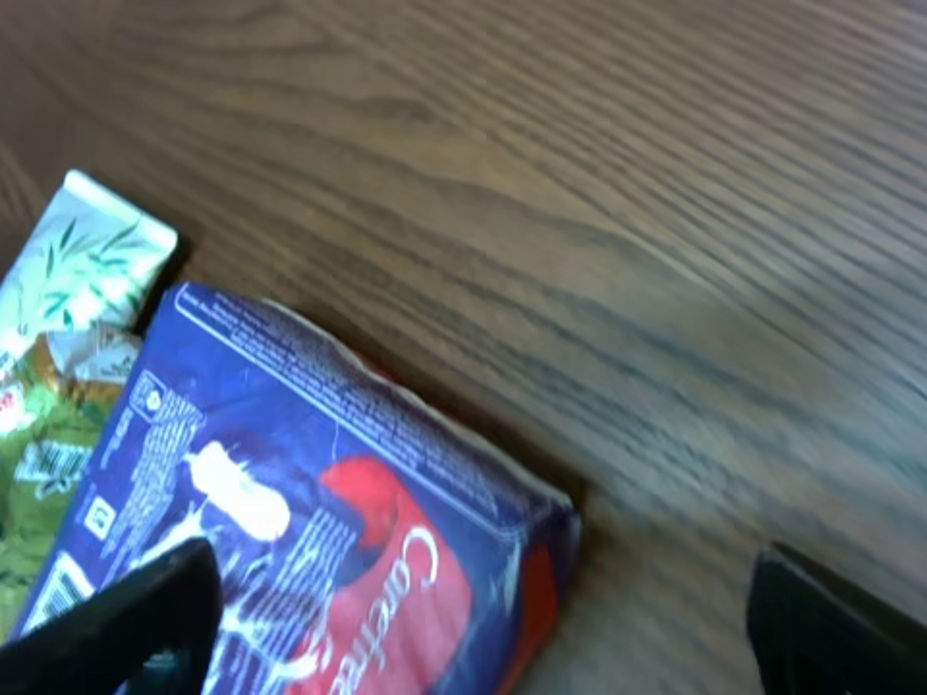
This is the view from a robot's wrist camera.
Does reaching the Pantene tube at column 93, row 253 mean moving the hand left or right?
Left
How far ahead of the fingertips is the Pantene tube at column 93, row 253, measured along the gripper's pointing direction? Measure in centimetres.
14.8 cm
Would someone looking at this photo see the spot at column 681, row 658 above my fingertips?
No
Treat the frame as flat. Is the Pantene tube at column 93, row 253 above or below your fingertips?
Above
